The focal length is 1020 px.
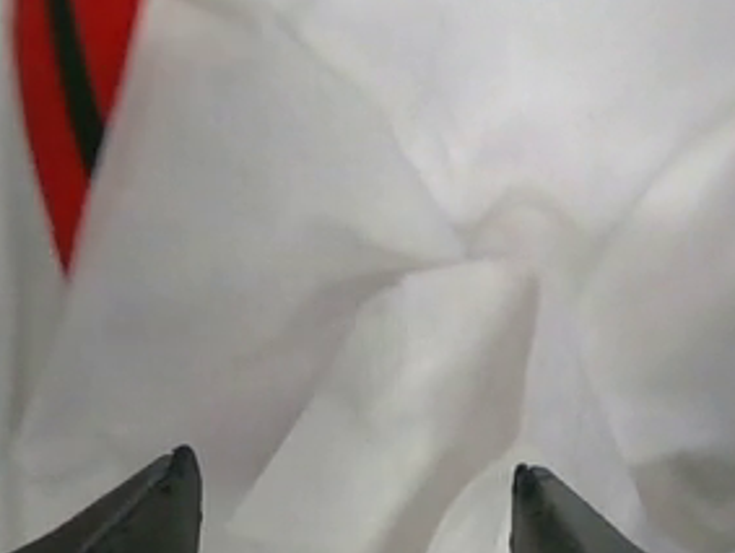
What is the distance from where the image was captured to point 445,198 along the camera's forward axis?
0.262m

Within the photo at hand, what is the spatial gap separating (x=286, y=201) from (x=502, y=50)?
0.240ft

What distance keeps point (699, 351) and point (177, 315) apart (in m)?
0.149

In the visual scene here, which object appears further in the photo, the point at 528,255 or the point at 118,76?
the point at 528,255

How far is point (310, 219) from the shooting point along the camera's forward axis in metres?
0.239

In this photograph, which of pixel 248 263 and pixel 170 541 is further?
pixel 248 263

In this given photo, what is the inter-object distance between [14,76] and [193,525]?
99 millimetres

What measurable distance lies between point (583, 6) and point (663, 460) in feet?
0.420

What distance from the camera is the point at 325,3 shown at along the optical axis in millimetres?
231

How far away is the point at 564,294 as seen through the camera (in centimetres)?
28.8

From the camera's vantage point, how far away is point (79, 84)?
0.672ft

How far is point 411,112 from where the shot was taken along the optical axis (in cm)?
25.1

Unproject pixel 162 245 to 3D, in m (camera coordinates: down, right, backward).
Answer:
(-0.006, -0.044, -0.220)

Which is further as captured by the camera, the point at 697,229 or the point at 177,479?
the point at 697,229

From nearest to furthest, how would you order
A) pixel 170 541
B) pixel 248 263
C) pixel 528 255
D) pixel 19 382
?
pixel 170 541 < pixel 19 382 < pixel 248 263 < pixel 528 255

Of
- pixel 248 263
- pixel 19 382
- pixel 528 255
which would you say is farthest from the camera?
pixel 528 255

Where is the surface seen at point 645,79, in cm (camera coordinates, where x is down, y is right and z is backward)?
(-5.7, 8.1, -29.9)

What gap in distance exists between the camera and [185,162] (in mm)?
219

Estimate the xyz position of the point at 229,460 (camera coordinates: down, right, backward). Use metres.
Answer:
(0.043, -0.032, -0.236)

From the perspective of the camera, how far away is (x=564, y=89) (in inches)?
11.05

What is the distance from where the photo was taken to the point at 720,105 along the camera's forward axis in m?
0.308

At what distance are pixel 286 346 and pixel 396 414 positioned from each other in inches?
1.19

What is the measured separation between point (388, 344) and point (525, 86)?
8.0 centimetres
